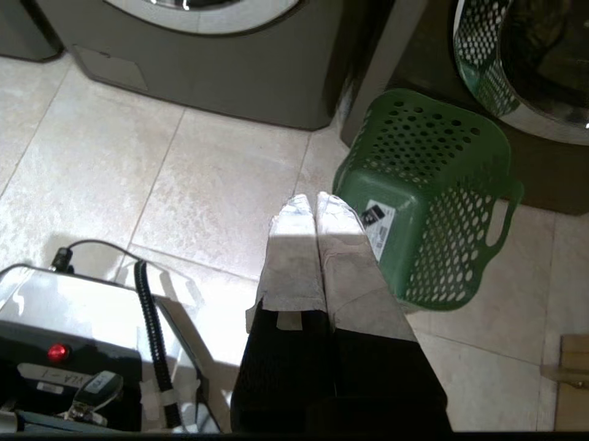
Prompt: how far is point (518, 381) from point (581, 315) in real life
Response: approx. 23.1 cm

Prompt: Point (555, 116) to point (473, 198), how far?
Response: approx. 18.9 cm

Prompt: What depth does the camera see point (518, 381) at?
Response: approx. 89.4 cm

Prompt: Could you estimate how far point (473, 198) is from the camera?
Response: approx. 77.4 cm

